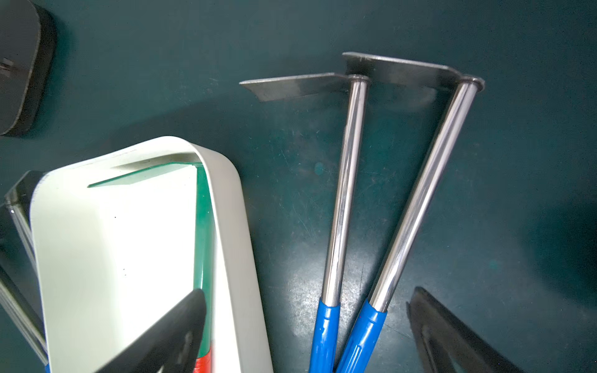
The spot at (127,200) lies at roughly 0.322 meters from the camera.
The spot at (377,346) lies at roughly 0.249 meters from the camera.
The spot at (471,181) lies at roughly 0.227 meters from the camera.
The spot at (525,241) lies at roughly 0.217 meters from the camera.
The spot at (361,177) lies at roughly 0.253 meters from the camera.
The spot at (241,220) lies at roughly 0.257 meters from the camera.
